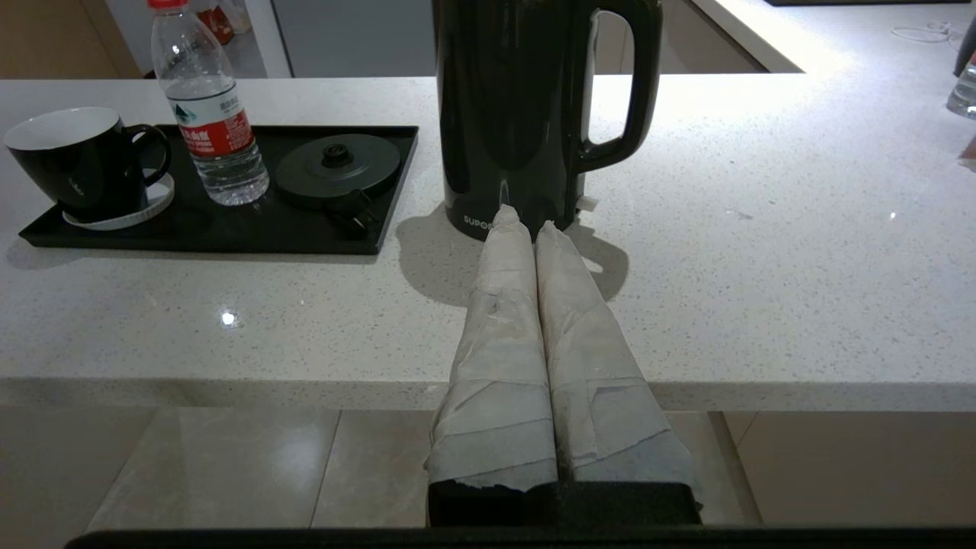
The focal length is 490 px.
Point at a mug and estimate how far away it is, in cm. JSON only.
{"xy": [72, 146], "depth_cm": 41.9}
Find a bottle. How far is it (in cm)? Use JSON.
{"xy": [194, 75], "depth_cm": 43.0}
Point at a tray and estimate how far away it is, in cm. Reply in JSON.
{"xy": [262, 227], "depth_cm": 48.9}
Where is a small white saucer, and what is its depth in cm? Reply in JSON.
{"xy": [161, 191], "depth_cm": 51.7}
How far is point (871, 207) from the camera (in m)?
0.499
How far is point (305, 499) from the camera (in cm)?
112.7
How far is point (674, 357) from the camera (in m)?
0.364
